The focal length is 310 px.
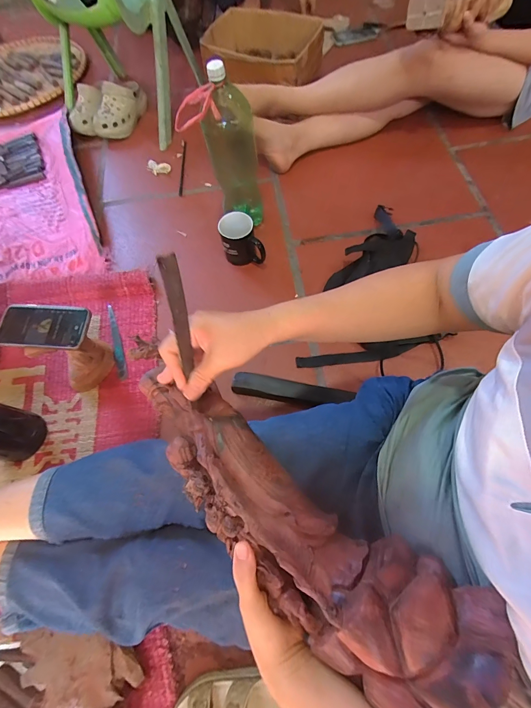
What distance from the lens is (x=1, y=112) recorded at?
41.11 inches

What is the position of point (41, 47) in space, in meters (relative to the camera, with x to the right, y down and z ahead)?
(-0.830, -1.137, 1.162)

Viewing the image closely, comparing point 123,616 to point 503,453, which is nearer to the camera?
point 503,453

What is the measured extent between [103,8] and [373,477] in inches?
45.88

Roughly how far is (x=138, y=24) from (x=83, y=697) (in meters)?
1.313

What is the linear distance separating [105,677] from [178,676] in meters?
0.117

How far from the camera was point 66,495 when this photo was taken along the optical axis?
1.347 ft

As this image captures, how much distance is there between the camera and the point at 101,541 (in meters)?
0.417

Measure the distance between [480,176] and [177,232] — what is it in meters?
0.868

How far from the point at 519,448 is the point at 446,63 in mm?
964

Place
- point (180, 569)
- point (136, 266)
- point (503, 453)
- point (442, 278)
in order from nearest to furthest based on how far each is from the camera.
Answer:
point (503, 453) < point (442, 278) < point (180, 569) < point (136, 266)

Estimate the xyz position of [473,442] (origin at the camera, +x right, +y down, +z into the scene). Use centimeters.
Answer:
(16.7, 7.1, 25.1)

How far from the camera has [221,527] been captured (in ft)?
1.045

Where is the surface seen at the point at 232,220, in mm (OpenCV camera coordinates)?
(-75, -305, 713)

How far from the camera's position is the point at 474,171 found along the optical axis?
89.3cm

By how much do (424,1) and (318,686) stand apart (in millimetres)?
1096

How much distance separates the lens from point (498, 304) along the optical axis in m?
0.258

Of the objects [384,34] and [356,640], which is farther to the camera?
[384,34]

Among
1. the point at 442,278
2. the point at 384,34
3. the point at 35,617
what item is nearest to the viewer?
the point at 442,278

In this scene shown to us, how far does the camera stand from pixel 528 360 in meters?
0.225

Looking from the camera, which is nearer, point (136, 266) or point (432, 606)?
point (432, 606)

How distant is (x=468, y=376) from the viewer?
0.412 meters

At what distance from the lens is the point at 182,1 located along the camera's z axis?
990mm
